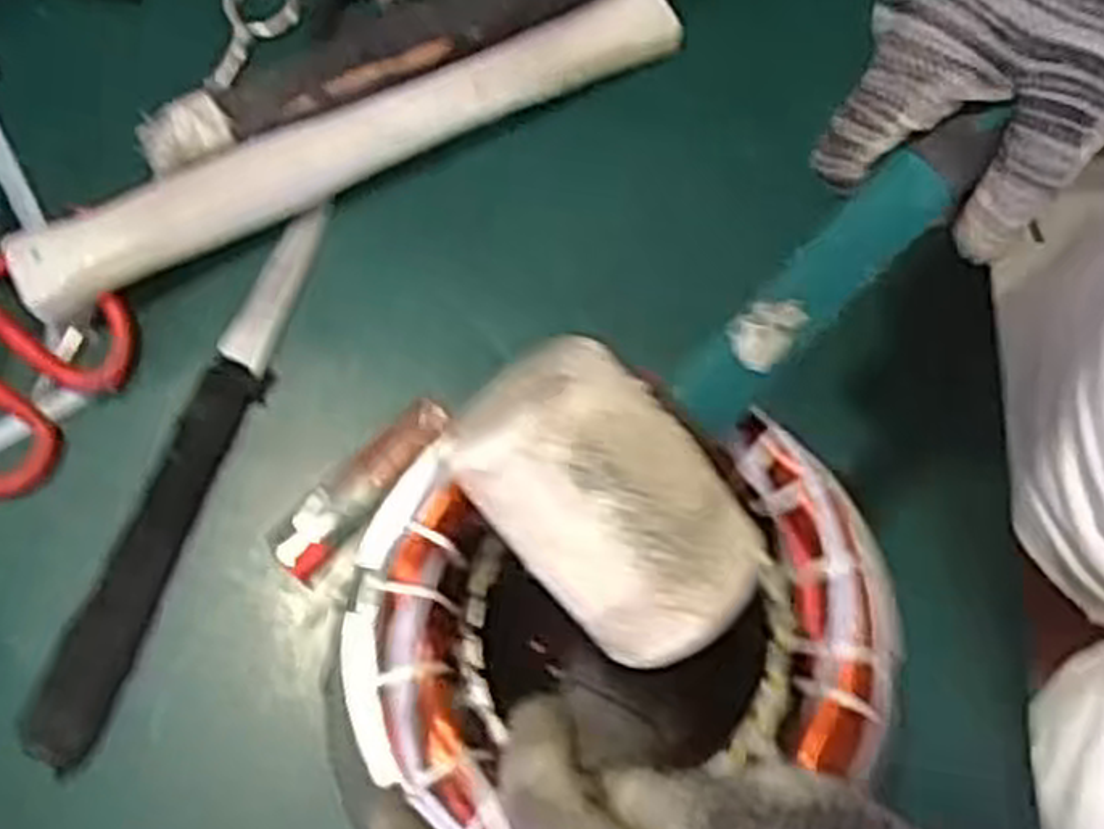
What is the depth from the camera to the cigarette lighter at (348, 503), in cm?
49.0
